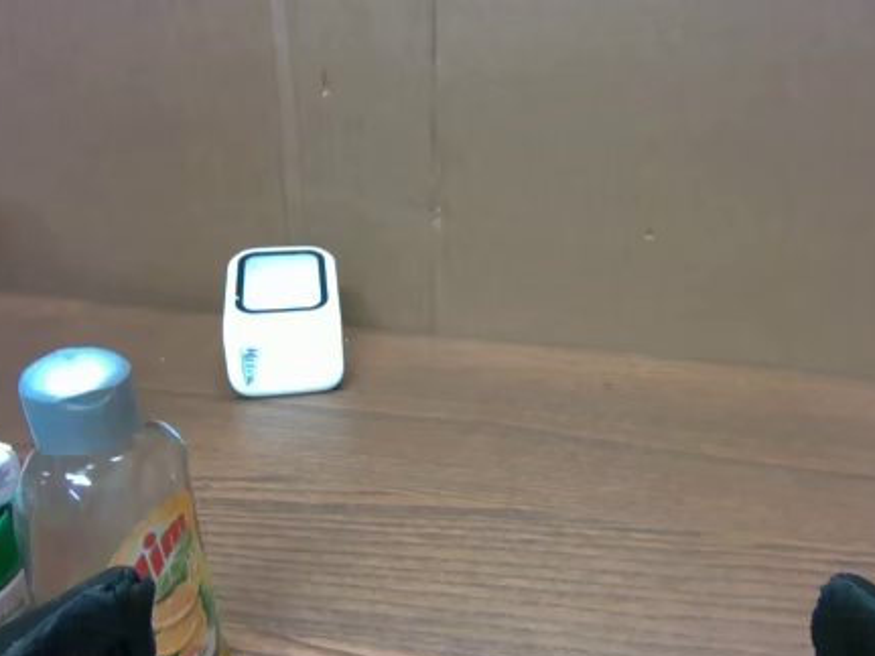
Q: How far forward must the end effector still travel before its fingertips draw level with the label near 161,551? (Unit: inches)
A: 4.3 inches
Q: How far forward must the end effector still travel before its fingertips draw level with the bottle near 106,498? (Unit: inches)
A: 4.1 inches
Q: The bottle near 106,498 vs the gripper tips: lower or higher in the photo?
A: higher
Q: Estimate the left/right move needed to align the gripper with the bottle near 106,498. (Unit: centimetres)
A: 12.9 centimetres to the left
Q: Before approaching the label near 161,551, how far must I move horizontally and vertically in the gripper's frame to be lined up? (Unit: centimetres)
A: 12.0 centimetres to the left and 8.5 centimetres down
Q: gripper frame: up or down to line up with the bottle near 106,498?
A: down
